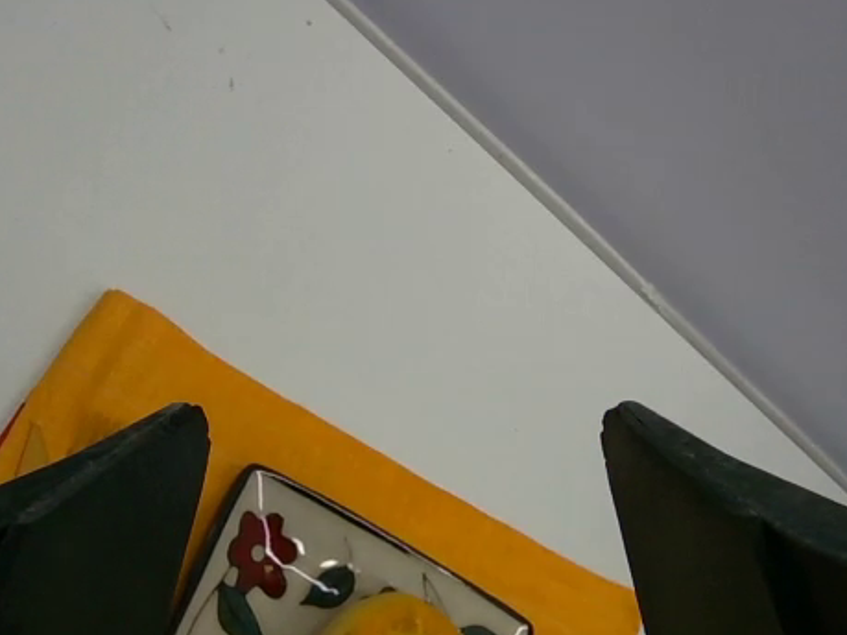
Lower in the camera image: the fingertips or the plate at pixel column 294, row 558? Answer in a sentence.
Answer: In the camera image, the plate at pixel column 294, row 558 appears lower than the fingertips.
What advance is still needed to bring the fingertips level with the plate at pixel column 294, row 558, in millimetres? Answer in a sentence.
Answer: Measured along the approach axis, the fingertips are short of the plate at pixel column 294, row 558 by 61 millimetres.
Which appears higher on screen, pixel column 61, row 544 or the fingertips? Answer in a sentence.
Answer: The fingertips are higher in the picture.
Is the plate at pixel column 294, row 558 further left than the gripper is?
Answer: Yes.
